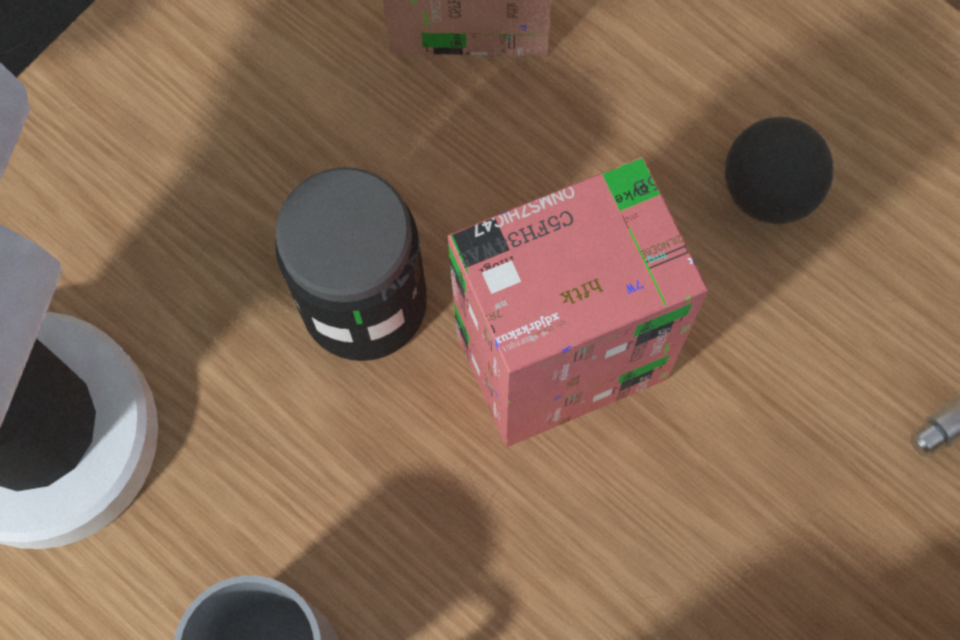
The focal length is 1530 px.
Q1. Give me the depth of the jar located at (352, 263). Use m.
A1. 0.703

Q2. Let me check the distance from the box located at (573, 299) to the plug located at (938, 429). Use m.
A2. 0.245

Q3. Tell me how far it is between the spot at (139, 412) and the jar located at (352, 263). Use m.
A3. 0.152

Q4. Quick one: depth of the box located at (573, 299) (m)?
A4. 0.650

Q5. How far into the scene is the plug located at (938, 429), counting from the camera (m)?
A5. 0.784

